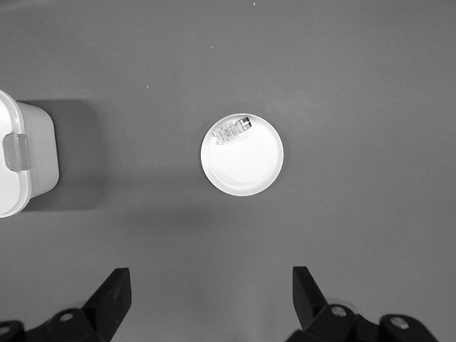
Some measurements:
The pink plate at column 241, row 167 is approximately 188 mm in width.
